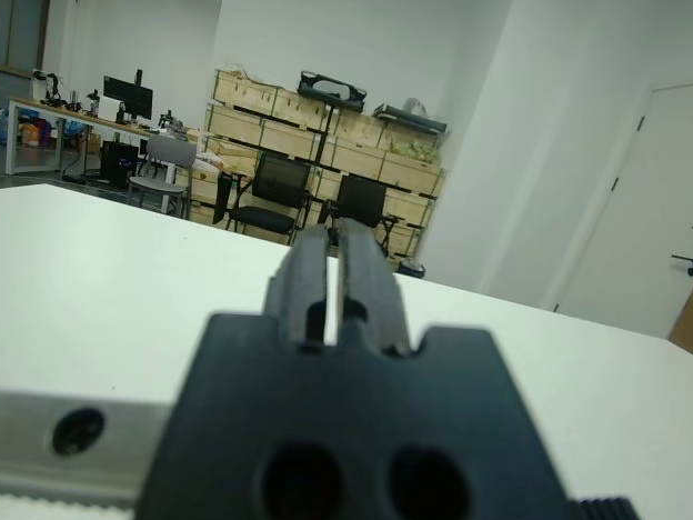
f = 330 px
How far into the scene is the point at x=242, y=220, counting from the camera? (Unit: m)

2.19

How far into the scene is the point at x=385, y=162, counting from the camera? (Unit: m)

2.67

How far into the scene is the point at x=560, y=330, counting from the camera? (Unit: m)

0.61

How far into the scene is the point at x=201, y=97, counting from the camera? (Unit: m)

3.26

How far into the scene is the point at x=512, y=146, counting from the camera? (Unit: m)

2.39

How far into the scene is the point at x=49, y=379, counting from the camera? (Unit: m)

0.19

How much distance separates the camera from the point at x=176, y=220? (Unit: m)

0.58

